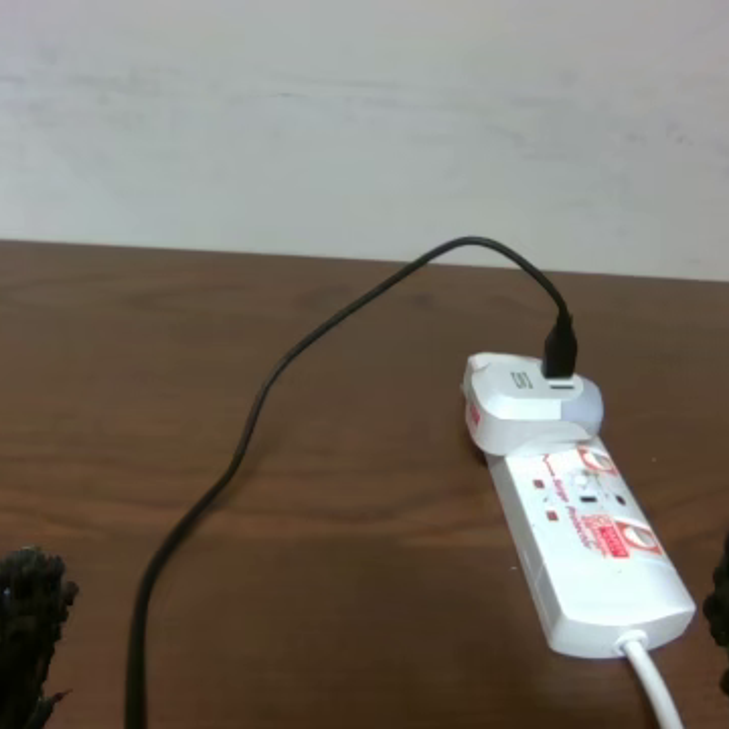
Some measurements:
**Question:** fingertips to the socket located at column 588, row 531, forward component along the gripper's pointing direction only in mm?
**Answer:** Approximately 168 mm

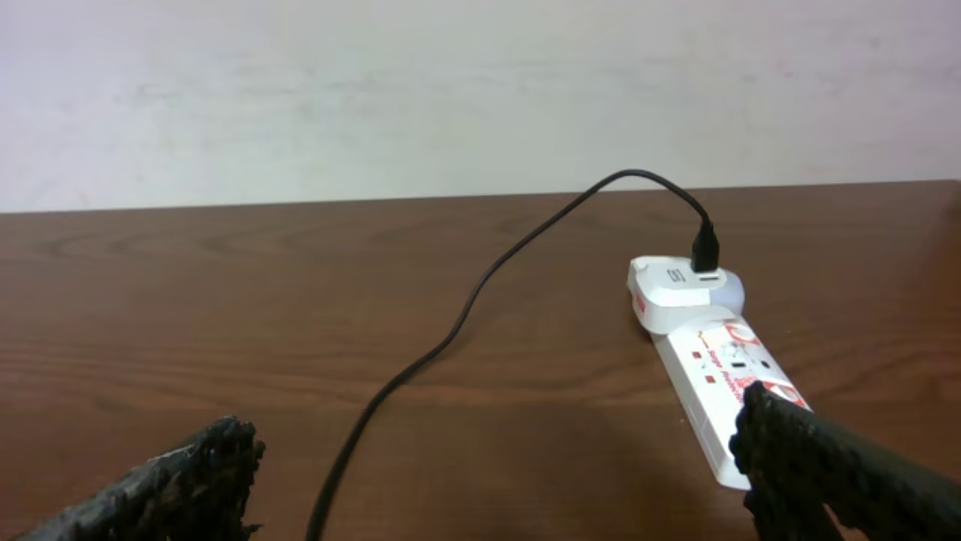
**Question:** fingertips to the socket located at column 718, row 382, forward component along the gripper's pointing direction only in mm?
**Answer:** Approximately 168 mm

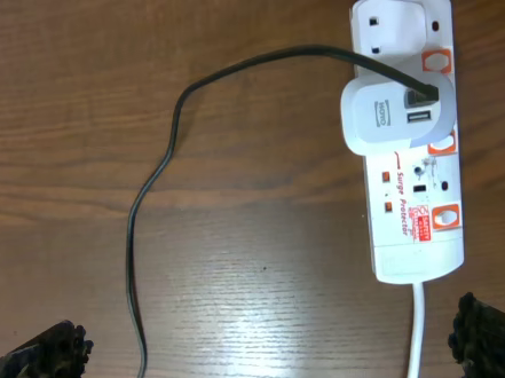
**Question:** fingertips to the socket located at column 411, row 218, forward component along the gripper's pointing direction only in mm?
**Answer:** Approximately 168 mm

